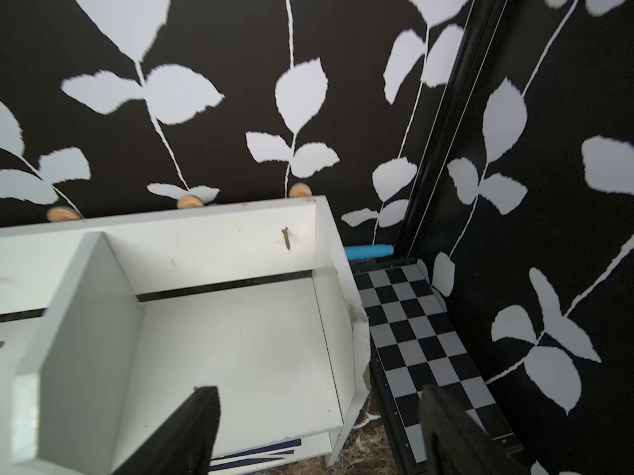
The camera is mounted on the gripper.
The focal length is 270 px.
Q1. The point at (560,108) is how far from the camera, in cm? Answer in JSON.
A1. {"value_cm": 31.4}

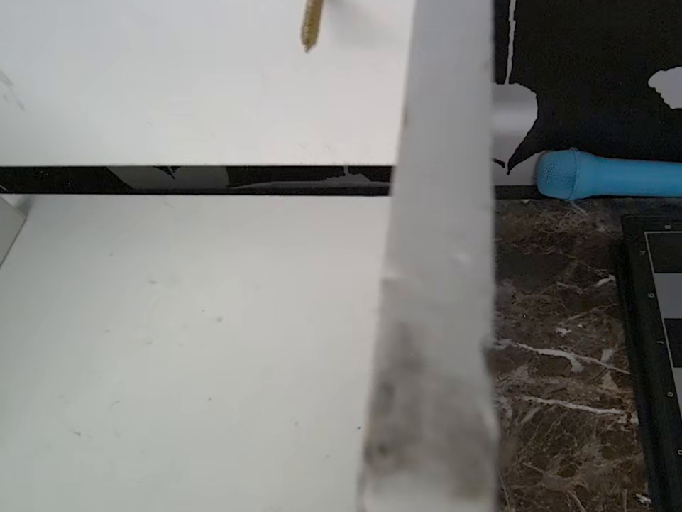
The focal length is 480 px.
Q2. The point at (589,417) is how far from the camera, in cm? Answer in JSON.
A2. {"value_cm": 35.3}

